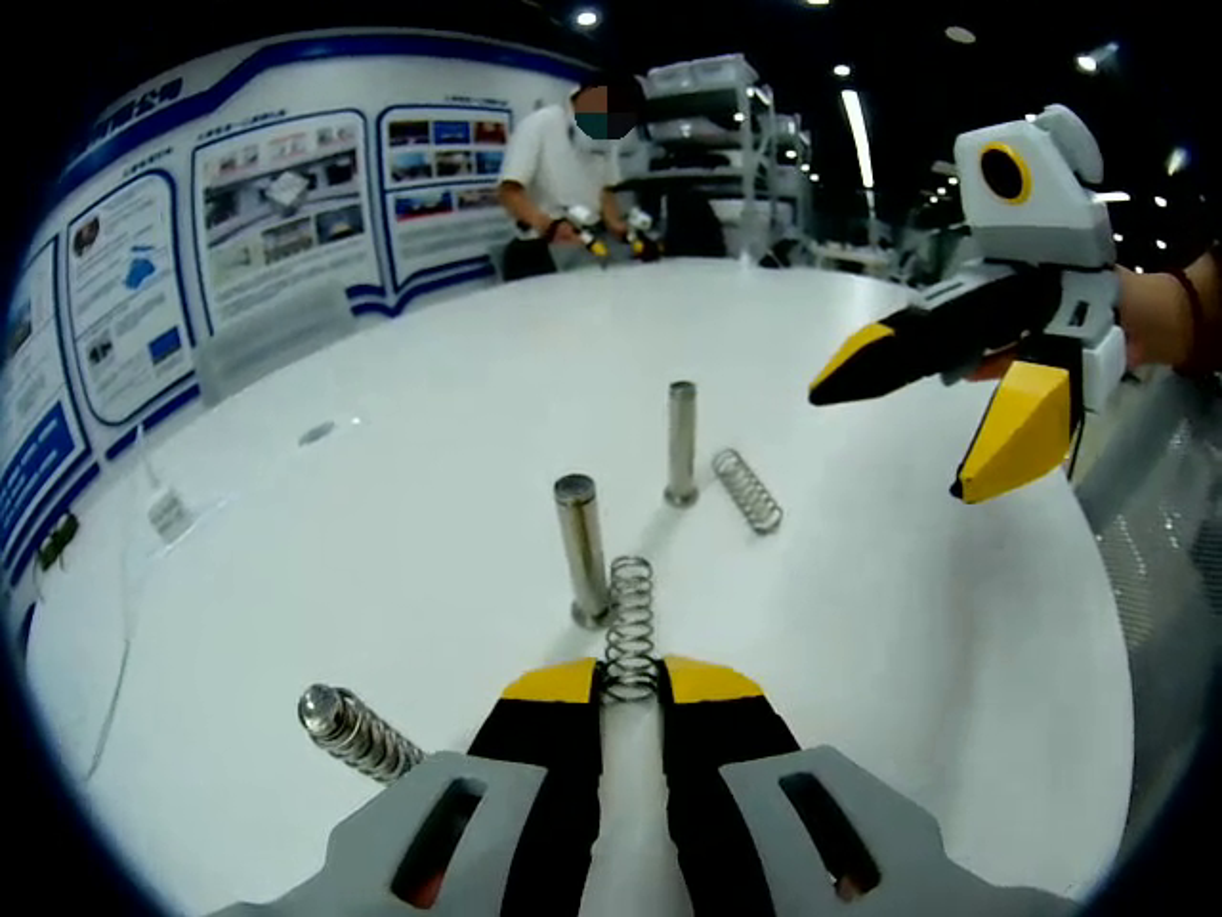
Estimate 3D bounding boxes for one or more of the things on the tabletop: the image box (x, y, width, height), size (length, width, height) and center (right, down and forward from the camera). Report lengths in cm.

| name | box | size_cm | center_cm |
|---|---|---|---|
| metal pin | [554, 474, 57, 155] | [1.2, 1.0, 5.8] | [-0.8, 3.3, 12.4] |

